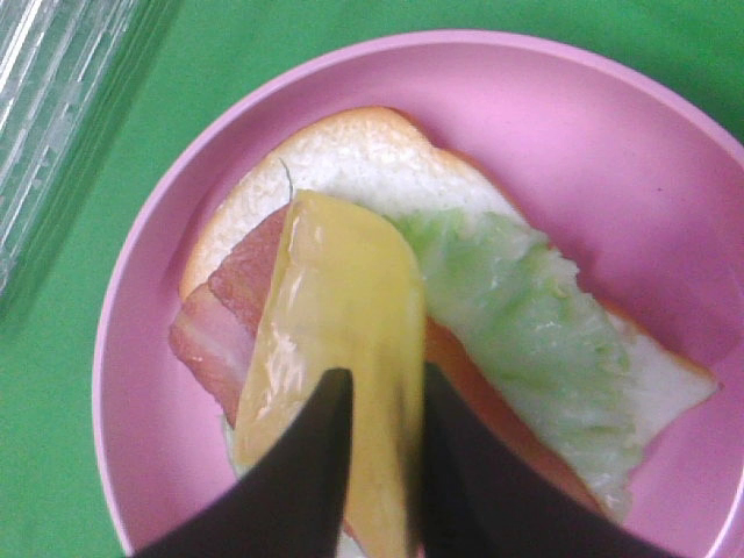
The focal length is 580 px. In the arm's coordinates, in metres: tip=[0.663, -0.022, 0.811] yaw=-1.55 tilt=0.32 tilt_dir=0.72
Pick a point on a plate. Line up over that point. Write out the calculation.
Plate: at (613, 165)
Spot straight below the gripper: (373, 409)
Error right in the image ≈ 0.057 m
Error up in the image ≈ 0.053 m
Image right, in the arm's axes = (cos(yaw), sin(yaw)) = (cos(-1.55), sin(-1.55)) = (0.021, -1.000)
Image up, in the arm's axes = (-sin(yaw), cos(yaw)) = (1.000, 0.021)
Move = error right · image right + error up · image up = 0.057 · (0.021, -1.000) + 0.053 · (1.000, 0.021) = (0.054, -0.056) m
New position = tip + move = (0.663, -0.022) + (0.054, -0.056) = (0.717, -0.078) m
Distance to move = √(0.054² + (-0.056)²) = 0.078 m
Lined up before the move (within 0.02 m)? 0.078 ≥ 0.02, so no
